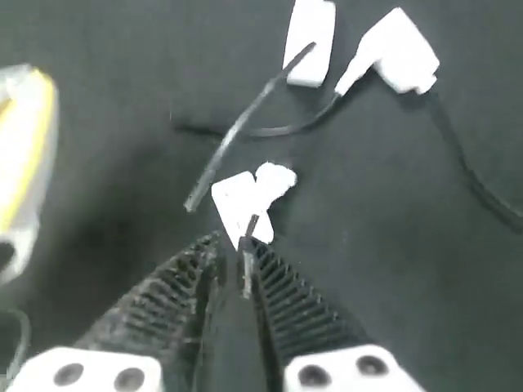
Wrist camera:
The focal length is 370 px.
Prompt: depth from camera for the corded plug at (x=400, y=60)
Report lengths in inches.
Response: around 9.3 in

Prompt: Estimate depth: the outlet block at (x=311, y=31). Report lengths in inches.
Response: around 9.3 in

Prompt: How far from the camera would you say the surface at (x=54, y=255) is? Report lengths in inches.
Response: around 10.4 in

Prompt: Tell me whether the surface at (x=481, y=168) is closer to the camera than the surface at (x=160, y=305).
Response: no

Prompt: How far away does the surface at (x=369, y=121) sit from the point where this was shot? Report lengths in inches.
Response: around 10.4 in

Prompt: Distance of the surface at (x=289, y=64) from camera < 5 in?
Response: no

Prompt: Between the outlet block at (x=311, y=31) and the corded plug at (x=400, y=60), how far is it? Report lengths in inches.
Response: around 2.4 in

Prompt: Guess how far the surface at (x=334, y=141) is from the lens. Report lengths in inches.
Response: around 10.4 in

